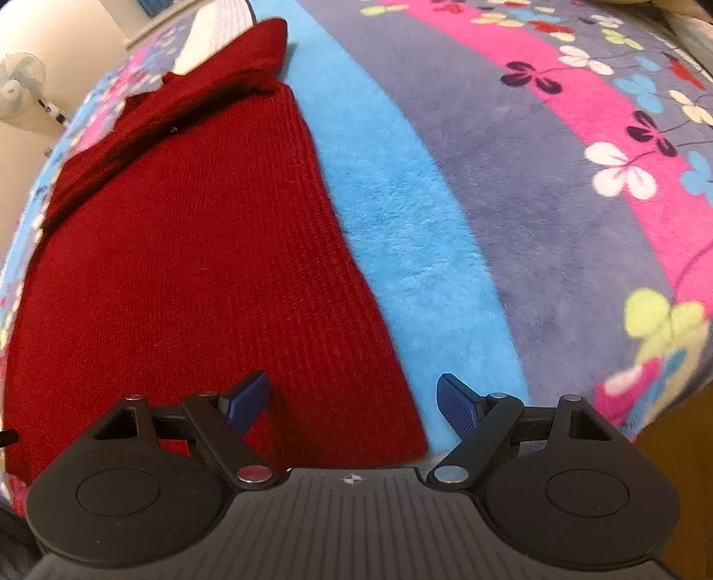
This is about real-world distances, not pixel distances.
Straight-line distance, the spot at (86, 407) to the spot at (416, 289): 11.3 inches.
Straight-line distance, the spot at (365, 245) to the spot at (492, 453): 6.2 inches.
Straight-line distance, the spot at (485, 528) to the spot at (365, 553): 0.8 inches.
In this image, the depth of the spot at (86, 407) is roughly 8.3 inches.
In this image, the depth of the spot at (492, 453) is roughly 2.5 inches.
When the spot at (365, 553) and the spot at (416, 289) are compared by camera distance, the farther is the spot at (416, 289).
